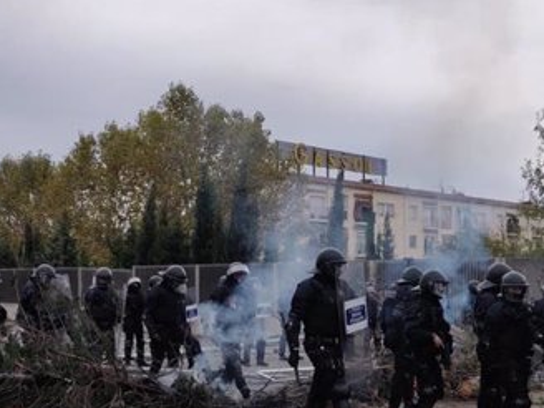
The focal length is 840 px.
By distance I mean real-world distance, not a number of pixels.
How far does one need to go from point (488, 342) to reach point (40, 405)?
16.1 ft

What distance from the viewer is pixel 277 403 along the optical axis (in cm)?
1066

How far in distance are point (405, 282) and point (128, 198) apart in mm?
31803

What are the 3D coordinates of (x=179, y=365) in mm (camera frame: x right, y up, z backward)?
(-1288, -2260, -11546)

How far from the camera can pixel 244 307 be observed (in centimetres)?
1457

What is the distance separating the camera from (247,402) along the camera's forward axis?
10.5 m

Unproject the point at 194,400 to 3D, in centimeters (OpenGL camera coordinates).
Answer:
(-93, -237, -994)

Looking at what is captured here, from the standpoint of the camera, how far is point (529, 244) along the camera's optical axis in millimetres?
23661

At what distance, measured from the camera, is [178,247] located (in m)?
31.2

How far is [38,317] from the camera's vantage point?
10164 mm

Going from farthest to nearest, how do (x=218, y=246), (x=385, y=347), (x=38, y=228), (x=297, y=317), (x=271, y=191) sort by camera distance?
(x=38, y=228) → (x=271, y=191) → (x=218, y=246) → (x=385, y=347) → (x=297, y=317)

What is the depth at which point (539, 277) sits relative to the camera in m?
20.4

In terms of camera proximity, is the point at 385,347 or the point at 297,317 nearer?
the point at 297,317

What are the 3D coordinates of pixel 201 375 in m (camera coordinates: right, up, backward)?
(-0.92, -2.24, -10.79)

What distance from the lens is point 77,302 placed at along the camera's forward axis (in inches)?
402

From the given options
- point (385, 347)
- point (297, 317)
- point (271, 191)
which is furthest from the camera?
point (271, 191)

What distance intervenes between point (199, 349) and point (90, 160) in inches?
1262

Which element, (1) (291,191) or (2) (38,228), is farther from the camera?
(2) (38,228)

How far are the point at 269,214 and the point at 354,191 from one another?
2265 centimetres

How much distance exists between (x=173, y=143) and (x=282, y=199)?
19.0 ft

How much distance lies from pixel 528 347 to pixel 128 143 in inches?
1315

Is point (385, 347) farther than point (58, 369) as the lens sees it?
Yes

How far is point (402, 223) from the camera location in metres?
66.0
